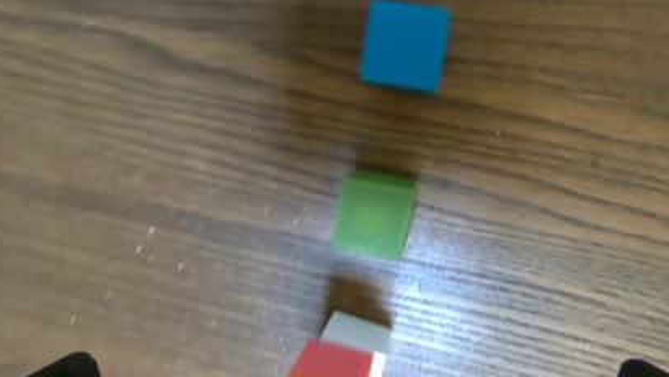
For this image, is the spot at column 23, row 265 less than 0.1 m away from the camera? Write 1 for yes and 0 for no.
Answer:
0
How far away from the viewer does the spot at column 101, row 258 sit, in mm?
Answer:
240 mm
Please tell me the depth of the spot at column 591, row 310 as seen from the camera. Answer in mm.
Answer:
202 mm
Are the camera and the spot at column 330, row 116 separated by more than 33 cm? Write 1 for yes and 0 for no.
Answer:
0
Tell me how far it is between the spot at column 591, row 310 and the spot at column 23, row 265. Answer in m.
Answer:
0.248 m
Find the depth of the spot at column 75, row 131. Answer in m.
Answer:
0.235 m
